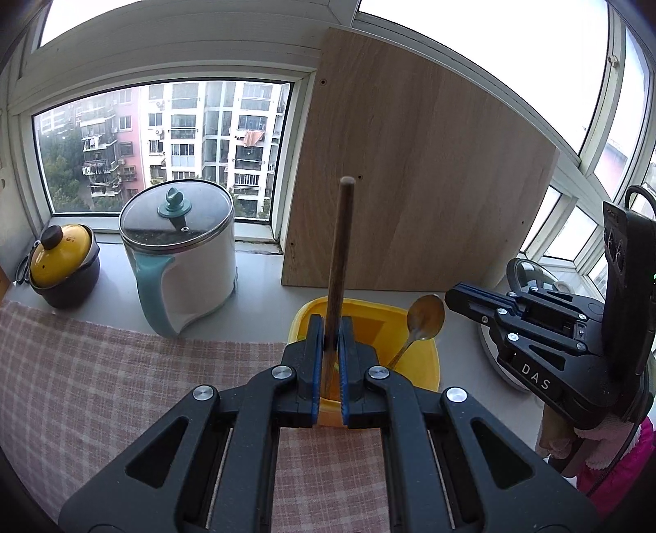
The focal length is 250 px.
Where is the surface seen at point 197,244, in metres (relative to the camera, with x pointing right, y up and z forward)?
(-0.149, 0.016, 0.259)

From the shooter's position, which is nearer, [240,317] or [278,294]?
[240,317]

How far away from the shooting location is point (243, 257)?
46.2 cm

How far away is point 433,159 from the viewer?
34.4 cm

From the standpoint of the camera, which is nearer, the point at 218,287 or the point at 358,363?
the point at 358,363

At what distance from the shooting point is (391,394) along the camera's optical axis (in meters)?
0.067

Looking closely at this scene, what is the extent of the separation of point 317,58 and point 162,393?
1.594 feet

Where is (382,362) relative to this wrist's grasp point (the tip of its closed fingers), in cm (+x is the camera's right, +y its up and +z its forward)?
(7.0, -10.0, 17.4)

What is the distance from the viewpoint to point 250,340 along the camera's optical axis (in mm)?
340

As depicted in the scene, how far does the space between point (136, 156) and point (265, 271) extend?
1.156 feet

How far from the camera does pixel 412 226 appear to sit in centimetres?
40.8

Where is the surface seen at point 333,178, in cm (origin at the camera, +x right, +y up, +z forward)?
(0.6, 11.2, 34.1)

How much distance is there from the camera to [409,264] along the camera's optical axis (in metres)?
0.455

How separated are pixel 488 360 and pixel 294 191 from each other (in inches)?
18.55

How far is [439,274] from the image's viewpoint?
0.485 meters

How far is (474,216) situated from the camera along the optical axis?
41.7 cm

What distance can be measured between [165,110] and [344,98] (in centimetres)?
31.1

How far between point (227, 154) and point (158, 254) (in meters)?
0.251

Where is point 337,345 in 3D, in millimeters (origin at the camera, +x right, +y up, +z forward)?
(4, -39, 109)

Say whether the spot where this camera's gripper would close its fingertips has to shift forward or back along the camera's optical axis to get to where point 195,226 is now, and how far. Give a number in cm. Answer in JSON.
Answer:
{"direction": "forward", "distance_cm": 13.9}

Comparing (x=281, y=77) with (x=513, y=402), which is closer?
(x=281, y=77)

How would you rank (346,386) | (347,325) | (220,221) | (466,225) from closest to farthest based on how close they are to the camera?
1. (346,386)
2. (347,325)
3. (220,221)
4. (466,225)

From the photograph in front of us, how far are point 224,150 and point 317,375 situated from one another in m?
0.436

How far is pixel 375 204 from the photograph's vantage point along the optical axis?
374mm

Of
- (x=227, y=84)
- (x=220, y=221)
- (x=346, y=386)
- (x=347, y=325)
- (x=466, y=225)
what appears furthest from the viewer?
(x=466, y=225)

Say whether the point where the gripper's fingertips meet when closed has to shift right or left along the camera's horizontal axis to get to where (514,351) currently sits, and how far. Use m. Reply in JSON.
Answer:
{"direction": "right", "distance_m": 0.098}

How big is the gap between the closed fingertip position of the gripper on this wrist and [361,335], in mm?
172
